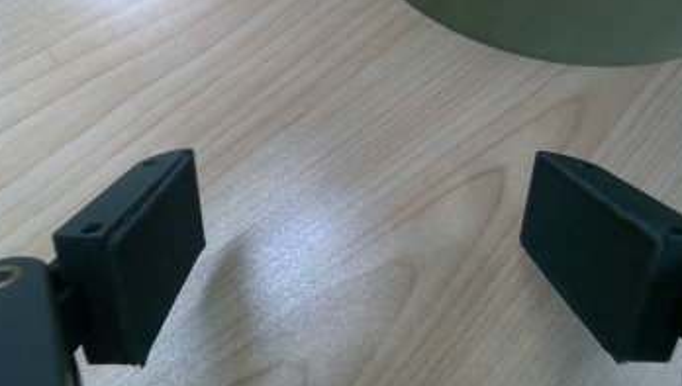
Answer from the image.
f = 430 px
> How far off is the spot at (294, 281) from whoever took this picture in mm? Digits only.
109
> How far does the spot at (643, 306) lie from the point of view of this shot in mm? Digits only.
65
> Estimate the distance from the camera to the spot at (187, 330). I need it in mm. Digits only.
104
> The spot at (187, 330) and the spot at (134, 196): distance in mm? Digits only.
46
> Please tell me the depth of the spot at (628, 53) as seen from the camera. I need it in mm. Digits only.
134
